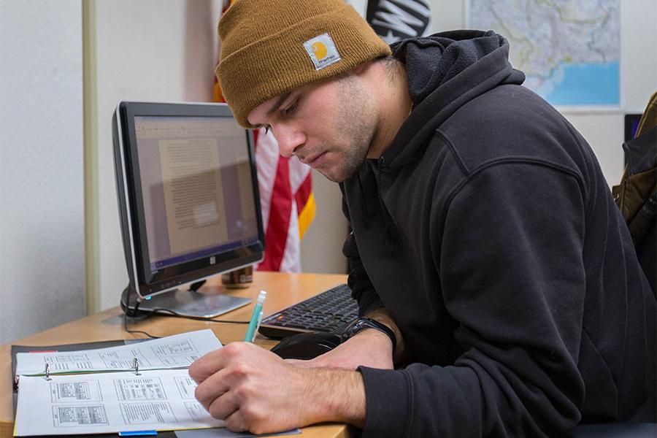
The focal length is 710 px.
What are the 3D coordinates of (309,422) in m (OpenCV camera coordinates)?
(-0.02, 0.24, 0.84)

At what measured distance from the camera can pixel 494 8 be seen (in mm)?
3297

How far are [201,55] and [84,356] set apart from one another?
124cm

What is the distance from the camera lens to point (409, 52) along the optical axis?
112 centimetres

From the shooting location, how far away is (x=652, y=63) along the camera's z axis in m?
3.18

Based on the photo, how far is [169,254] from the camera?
1.45 meters

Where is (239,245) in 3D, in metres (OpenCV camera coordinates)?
(-0.21, 0.06, 1.69)

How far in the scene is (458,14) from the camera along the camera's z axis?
11.0 feet

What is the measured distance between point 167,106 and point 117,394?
0.72m

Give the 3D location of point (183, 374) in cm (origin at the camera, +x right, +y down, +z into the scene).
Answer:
(-21, 23, 103)

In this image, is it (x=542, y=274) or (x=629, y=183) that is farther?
(x=629, y=183)

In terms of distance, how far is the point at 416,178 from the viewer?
1033 millimetres

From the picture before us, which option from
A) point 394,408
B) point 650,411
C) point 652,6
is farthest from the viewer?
point 652,6

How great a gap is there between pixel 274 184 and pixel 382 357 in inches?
53.2

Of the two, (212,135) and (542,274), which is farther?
(212,135)

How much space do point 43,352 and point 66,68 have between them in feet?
2.17

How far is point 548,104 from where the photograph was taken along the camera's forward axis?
102 centimetres

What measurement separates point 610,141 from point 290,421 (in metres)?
2.80

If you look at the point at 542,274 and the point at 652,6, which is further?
the point at 652,6

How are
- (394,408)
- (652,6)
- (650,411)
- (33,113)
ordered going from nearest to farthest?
(394,408) → (650,411) → (33,113) → (652,6)

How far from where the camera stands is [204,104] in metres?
1.59

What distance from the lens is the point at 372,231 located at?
48.8 inches

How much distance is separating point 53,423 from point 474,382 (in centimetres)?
51
